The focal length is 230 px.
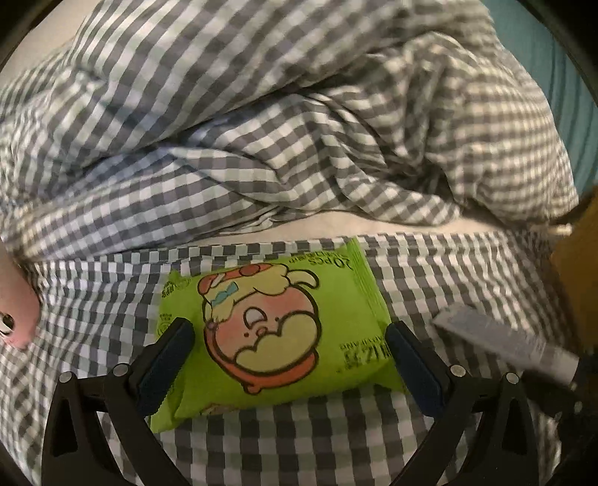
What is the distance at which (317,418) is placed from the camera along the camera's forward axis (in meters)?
0.098

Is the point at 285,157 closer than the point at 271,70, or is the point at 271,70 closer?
the point at 271,70

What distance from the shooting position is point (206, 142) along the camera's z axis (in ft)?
0.484

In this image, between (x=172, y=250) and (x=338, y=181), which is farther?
(x=338, y=181)

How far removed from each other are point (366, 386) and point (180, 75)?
7.97 inches

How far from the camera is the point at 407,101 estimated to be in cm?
13.3

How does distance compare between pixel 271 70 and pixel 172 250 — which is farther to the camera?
pixel 172 250

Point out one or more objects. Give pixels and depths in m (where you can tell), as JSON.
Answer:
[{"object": "checked bedsheet", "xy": [429, 269], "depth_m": 0.162}, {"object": "tube", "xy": [504, 344]}, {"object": "box", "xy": [575, 269]}, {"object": "green wipes pack", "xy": [269, 329], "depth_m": 0.097}]

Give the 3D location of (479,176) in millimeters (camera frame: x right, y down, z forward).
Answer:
(172, -72, 147)

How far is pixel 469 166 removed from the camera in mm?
145

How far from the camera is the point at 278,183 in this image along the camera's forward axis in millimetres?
172

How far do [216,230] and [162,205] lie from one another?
50 mm

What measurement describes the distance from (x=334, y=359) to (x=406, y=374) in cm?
3.3

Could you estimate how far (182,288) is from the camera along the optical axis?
0.113 metres

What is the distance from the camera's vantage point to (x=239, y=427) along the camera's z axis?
0.306 ft

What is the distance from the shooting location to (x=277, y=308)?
0.104m

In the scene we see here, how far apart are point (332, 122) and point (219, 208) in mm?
112

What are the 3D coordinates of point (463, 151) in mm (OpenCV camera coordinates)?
(147, -89, 140)
